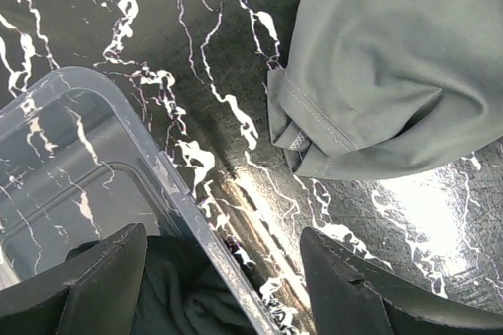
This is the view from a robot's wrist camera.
The grey cloth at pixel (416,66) is located 22 cm from the end effector's fingertips.
